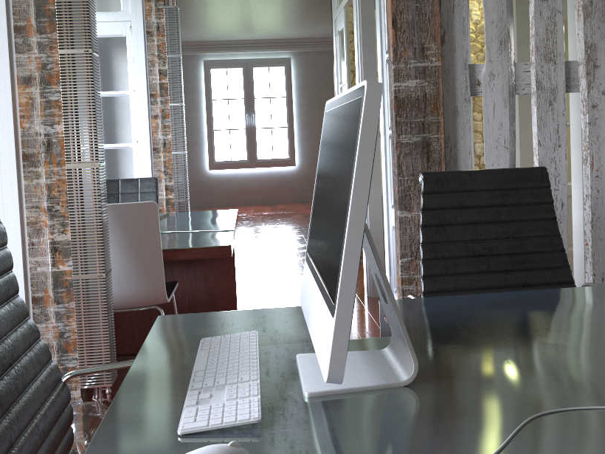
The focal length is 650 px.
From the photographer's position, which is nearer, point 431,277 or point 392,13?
point 431,277

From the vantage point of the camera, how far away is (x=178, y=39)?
17.3 feet

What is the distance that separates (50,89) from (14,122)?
177 mm

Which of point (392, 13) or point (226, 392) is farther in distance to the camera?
point (392, 13)

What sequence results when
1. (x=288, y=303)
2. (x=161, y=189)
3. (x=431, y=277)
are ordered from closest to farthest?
(x=431, y=277)
(x=288, y=303)
(x=161, y=189)

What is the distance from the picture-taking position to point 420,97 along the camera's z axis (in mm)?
2299

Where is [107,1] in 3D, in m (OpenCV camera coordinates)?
(-1.69, -1.95, 5.56)

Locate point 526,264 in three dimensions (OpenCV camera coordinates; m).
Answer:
(0.70, 0.12, 2.03)

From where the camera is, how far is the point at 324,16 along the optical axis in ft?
31.6

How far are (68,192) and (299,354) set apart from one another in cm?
139

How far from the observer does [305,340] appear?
53.2 inches

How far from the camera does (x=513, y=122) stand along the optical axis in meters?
2.39

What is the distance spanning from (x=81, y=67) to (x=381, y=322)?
1.40 meters

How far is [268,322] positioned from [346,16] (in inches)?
161

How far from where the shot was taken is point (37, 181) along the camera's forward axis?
2321 mm

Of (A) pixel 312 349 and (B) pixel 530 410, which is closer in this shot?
(B) pixel 530 410

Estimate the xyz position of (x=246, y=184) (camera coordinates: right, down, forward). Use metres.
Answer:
(-1.03, -0.79, 12.04)

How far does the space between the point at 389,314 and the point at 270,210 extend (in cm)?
983

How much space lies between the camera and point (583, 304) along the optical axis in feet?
4.98

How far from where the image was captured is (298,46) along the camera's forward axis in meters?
11.7

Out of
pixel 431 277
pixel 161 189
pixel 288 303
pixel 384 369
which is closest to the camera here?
pixel 384 369

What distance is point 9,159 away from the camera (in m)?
2.31

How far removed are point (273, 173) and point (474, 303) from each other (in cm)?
1058
